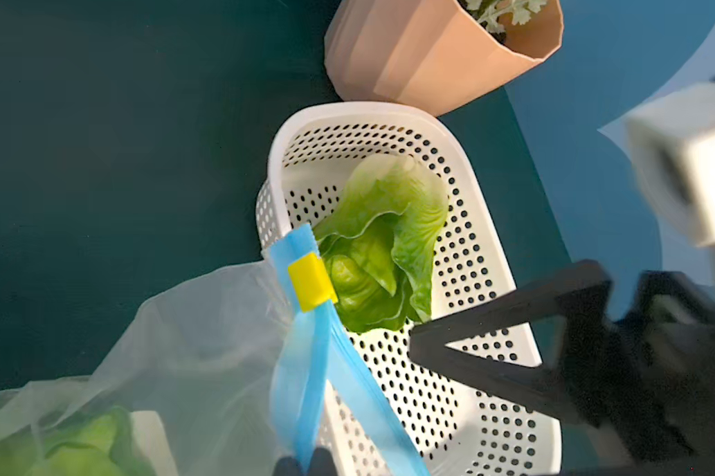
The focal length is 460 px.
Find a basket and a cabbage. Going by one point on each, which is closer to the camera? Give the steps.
Basket: pixel (478, 438), depth ~ 46.1 cm
Cabbage: pixel (376, 236), depth ~ 36.5 cm
Compare the depths: 36.5 < 46.1
Answer: cabbage
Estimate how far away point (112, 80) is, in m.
0.397
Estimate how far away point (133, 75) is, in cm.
40.9
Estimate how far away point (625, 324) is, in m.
0.193
